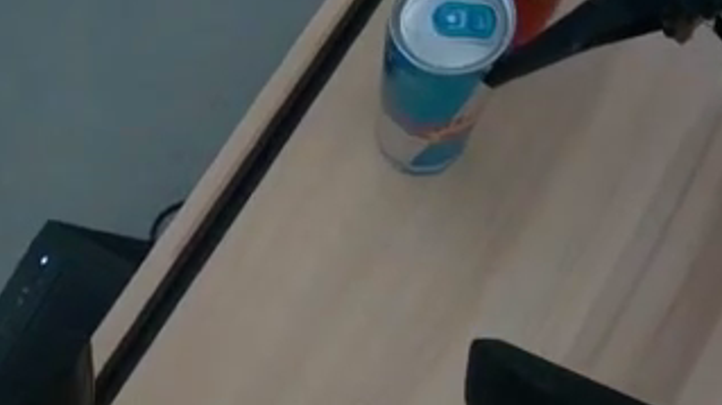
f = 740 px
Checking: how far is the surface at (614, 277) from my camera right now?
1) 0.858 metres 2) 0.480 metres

2)

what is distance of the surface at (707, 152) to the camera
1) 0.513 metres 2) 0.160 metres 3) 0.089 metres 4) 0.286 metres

1)

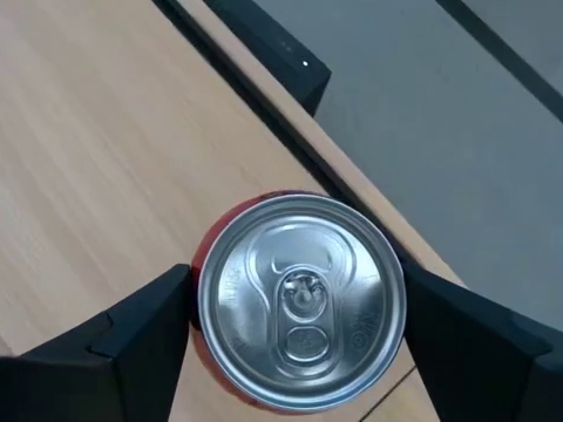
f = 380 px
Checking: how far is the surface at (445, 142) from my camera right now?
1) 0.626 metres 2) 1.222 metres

2)

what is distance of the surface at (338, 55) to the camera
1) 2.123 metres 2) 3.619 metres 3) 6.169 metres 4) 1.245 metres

4)

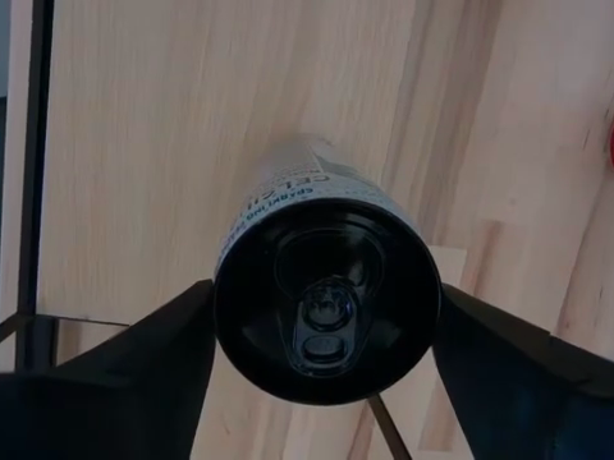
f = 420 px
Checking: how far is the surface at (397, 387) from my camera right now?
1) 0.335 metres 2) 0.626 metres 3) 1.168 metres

1)

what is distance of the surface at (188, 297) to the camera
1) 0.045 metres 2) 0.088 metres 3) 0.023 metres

2)

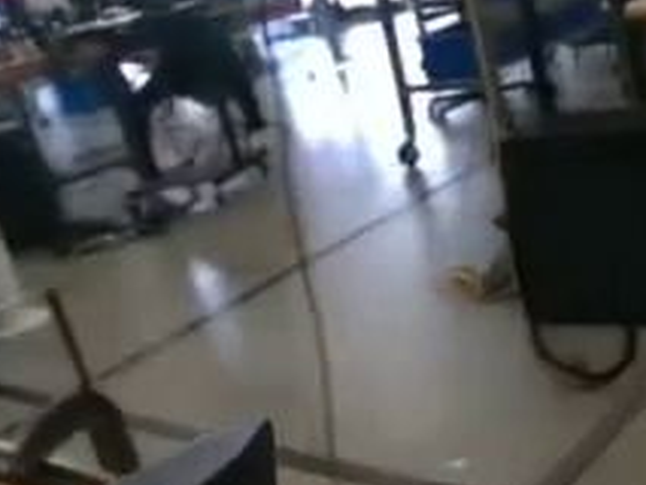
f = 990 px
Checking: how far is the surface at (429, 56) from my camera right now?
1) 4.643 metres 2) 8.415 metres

1)

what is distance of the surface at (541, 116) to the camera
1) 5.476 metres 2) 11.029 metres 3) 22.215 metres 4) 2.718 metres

4)

